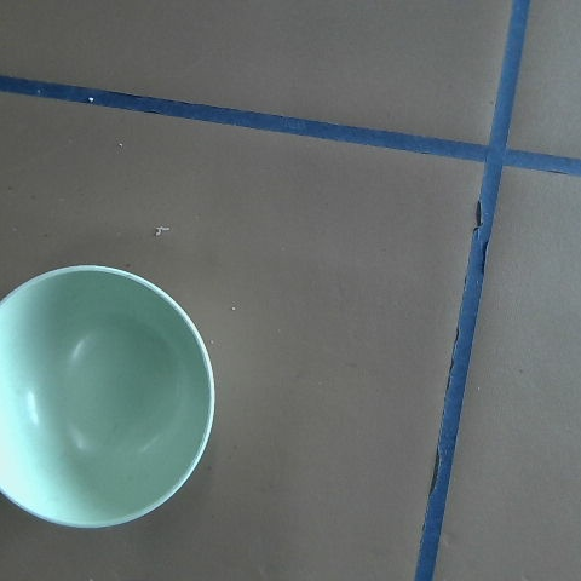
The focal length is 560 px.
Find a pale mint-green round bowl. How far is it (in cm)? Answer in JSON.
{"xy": [88, 390], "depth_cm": 33.5}
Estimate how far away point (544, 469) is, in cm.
32.6
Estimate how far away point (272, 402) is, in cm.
34.0
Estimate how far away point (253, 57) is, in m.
0.348
